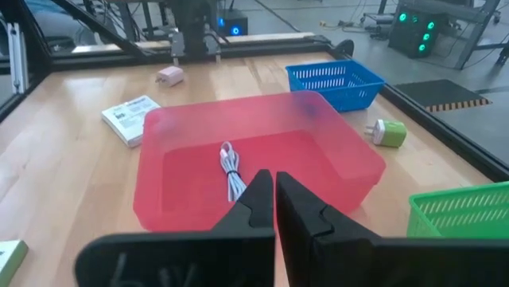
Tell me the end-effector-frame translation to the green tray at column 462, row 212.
209 mm right, 109 mm down, 132 mm forward

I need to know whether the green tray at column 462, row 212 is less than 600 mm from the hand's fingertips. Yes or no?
yes

